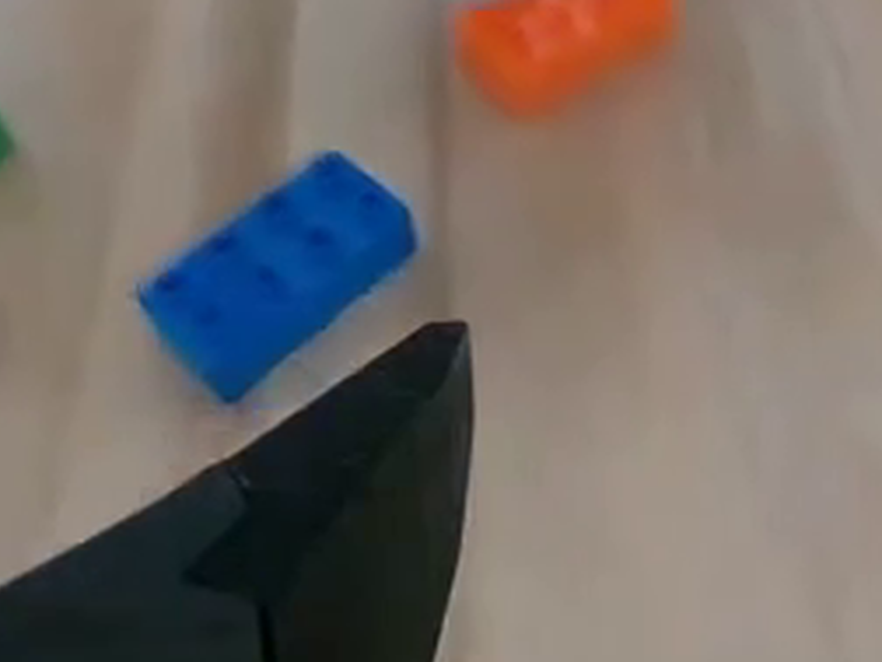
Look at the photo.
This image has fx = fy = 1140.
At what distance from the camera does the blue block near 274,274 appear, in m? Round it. 0.28 m
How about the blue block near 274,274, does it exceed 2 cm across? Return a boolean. true
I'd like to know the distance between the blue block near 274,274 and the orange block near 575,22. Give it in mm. 119 mm
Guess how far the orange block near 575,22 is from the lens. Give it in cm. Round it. 34 cm
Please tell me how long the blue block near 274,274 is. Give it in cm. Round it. 6 cm
